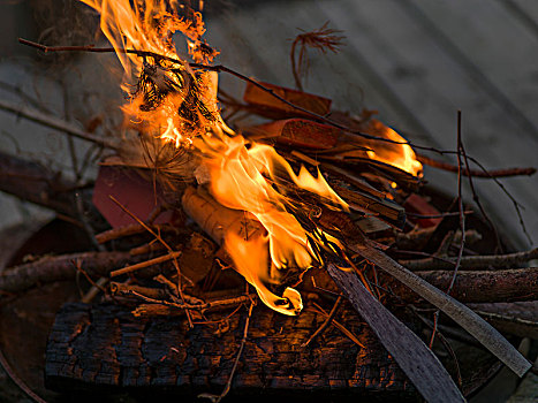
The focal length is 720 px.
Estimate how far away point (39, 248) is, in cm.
83.6
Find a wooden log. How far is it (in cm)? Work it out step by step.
Pixel: (211, 355)
Edges: (48, 348), (401, 372)
Apparent size = √((401 - 48)² + (372 - 348)²) = 354 px
Physical size ≈ 31.4 cm
Depth = focal length · physical size / apparent size = 720 · 31.4 / 354 = 63.9 cm
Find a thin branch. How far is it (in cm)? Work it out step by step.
Pixel: (278, 97)
Edges: (19, 38), (520, 211)
Apparent size = √((520 - 19)² + (211 - 38)²) = 530 px
Physical size ≈ 41.9 cm
Depth = focal length · physical size / apparent size = 720 · 41.9 / 530 = 56.9 cm
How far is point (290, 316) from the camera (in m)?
0.646
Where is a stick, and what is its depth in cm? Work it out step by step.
Pixel: (462, 221)
Edges: (430, 348), (460, 111)
Apparent size = √((460 - 430)² + (348 - 111)²) = 239 px
Physical size ≈ 21.2 cm
Depth = focal length · physical size / apparent size = 720 · 21.2 / 239 = 63.9 cm
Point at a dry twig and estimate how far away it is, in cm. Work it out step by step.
Pixel: (476, 170)
Edges: (417, 159), (533, 174)
Apparent size = √((533 - 417)² + (174 - 159)²) = 117 px
Physical size ≈ 12.9 cm
Depth = focal length · physical size / apparent size = 720 · 12.9 / 117 = 79.4 cm
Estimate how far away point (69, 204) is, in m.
0.850
